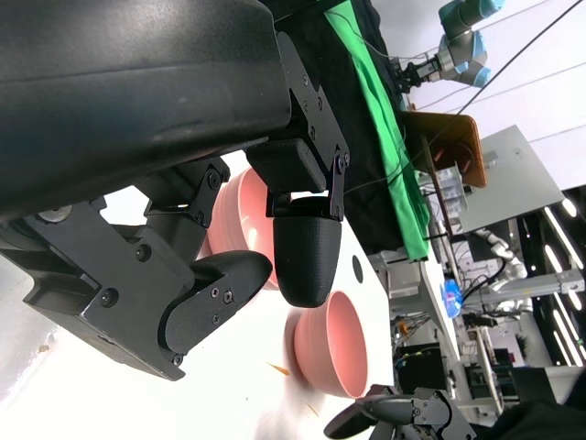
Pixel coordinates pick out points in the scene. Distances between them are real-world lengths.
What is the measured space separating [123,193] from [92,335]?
196 millimetres

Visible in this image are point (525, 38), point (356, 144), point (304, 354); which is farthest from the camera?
point (525, 38)

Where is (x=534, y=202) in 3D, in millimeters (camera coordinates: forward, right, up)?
(1395, 916, 69)

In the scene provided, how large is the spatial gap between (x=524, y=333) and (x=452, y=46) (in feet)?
12.388

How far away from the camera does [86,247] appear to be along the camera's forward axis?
70mm

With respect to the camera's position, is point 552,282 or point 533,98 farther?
point 552,282

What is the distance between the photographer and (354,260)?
0.718m

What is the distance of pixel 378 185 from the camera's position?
100.4 centimetres

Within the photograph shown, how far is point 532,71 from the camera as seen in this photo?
1.957 m

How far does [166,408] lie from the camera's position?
235 millimetres

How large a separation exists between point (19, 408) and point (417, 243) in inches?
42.38

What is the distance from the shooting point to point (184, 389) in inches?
9.94

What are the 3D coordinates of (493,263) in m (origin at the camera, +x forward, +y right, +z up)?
(3.221, 1.741, -0.389)

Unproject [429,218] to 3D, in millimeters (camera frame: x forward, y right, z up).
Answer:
(1283, 467, 5)

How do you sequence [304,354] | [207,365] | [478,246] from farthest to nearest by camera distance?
[478,246], [304,354], [207,365]

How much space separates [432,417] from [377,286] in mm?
590

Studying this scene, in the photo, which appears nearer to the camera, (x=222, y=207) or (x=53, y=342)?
(x=53, y=342)

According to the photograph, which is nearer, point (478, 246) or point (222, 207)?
point (222, 207)

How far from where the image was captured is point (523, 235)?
362.6 centimetres

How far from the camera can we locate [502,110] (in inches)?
81.84

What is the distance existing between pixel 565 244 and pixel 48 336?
4.001 m

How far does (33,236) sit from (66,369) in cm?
16.3

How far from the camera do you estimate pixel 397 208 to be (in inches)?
41.29
